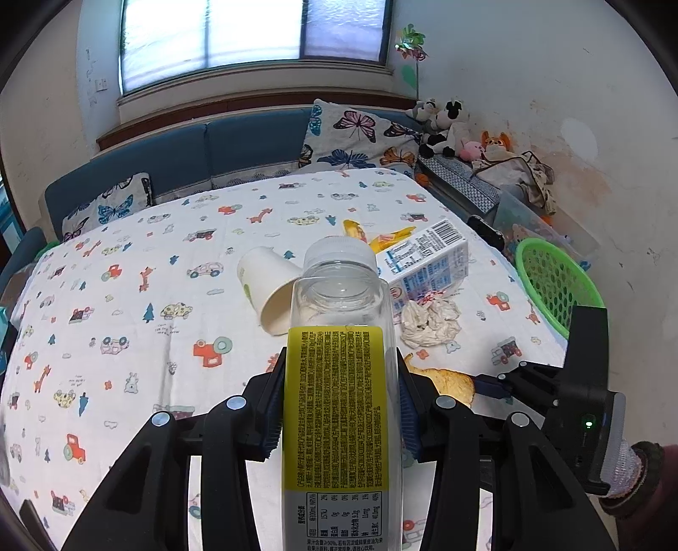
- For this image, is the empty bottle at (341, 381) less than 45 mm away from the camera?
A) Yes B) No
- B
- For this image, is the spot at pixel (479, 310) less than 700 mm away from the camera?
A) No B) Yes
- B
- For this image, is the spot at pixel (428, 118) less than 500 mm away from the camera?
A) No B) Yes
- A
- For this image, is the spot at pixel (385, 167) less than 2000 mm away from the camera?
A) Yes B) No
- A
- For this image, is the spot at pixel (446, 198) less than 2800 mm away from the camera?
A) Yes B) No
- A
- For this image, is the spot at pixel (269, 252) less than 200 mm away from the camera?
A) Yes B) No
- B
